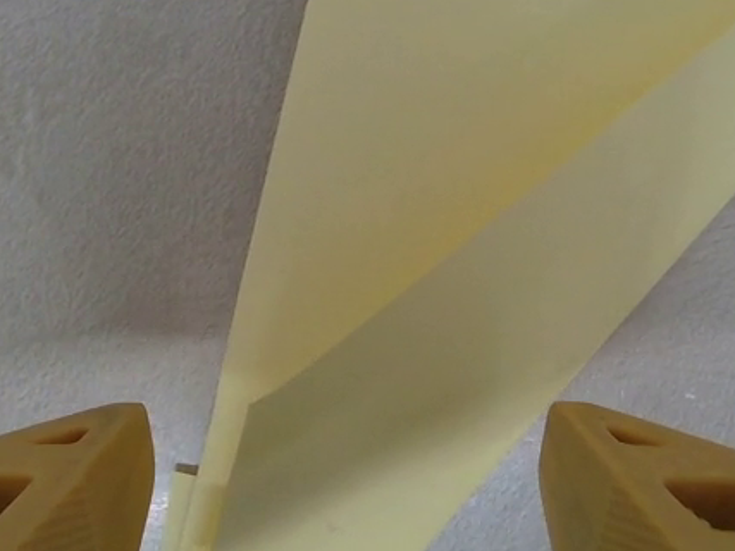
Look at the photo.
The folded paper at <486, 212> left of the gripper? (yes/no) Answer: no
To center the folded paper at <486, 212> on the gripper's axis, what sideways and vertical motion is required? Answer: right 21 mm / up 22 mm
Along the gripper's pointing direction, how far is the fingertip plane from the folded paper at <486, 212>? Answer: 24 mm
